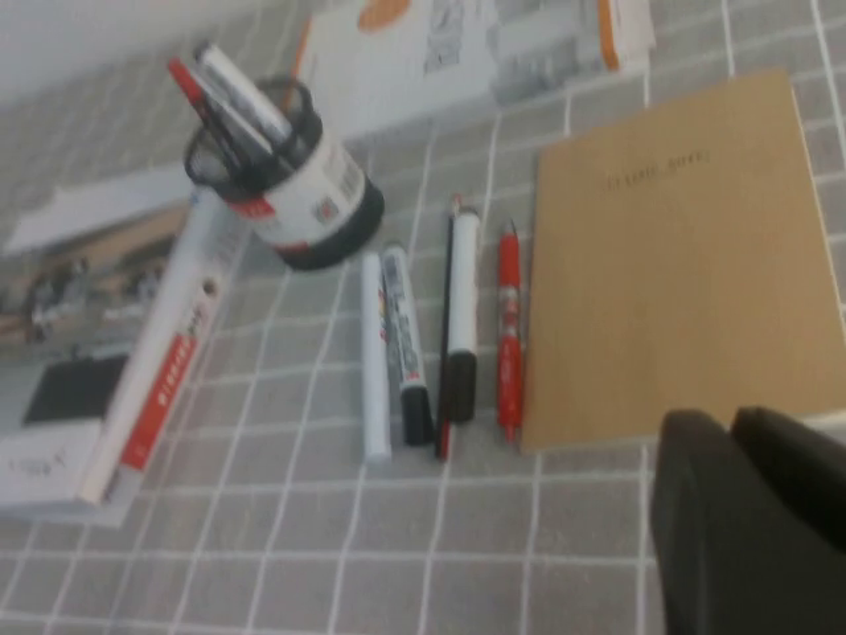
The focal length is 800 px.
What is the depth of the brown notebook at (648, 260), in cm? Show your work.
True size ~ 13.9 cm
Edges: (531, 276), (824, 238)
Size in the image = sqrt((824 - 531)**2 + (276 - 238)**2) = 295 px
Distance from the camera = focal length * true size / size in the image = 800 * 13.9 / 295 = 37.7 cm
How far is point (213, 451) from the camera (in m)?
0.477
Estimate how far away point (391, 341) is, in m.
0.449
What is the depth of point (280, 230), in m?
0.499
